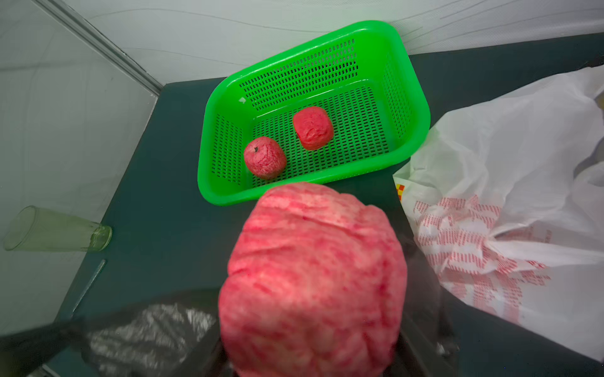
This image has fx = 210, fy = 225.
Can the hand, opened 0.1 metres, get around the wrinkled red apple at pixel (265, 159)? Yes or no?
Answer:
yes
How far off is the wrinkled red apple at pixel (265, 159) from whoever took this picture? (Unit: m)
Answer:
It's 0.373 metres away.
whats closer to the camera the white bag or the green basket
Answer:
The closer one is the white bag.
